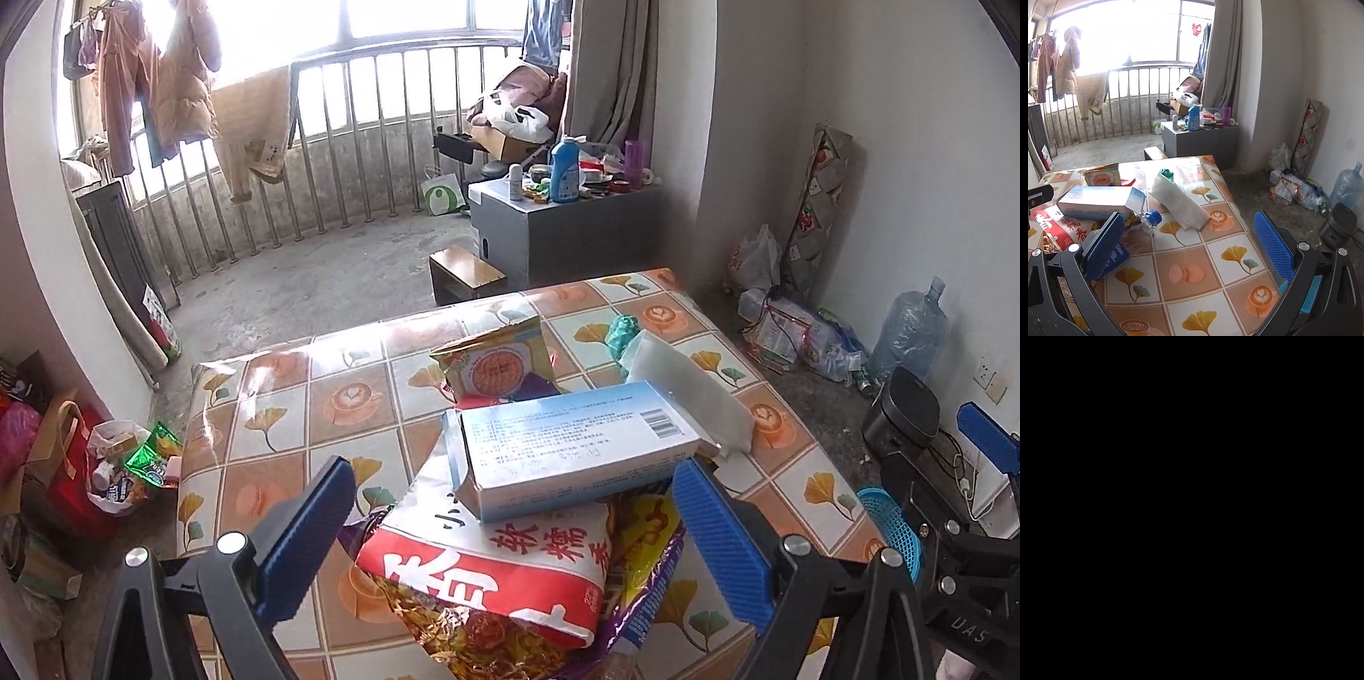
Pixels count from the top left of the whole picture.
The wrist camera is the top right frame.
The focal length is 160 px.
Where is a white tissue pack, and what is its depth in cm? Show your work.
Position in the image: (1179, 201)
Opposite edges: (1153, 182), (1202, 227)
Apparent size = sqrt((1202 - 1153)^2 + (227 - 182)^2) = 67 px
True size ≈ 14.5 cm
Distance = focal length * true size / apparent size = 160 * 14.5 / 67 = 34.6 cm
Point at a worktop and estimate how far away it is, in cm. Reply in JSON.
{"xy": [1187, 261], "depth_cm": 24.5}
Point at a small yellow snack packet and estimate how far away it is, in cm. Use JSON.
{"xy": [1103, 177], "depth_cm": 32.7}
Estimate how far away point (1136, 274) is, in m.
0.214
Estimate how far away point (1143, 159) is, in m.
1.550
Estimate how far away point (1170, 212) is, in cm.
34.8
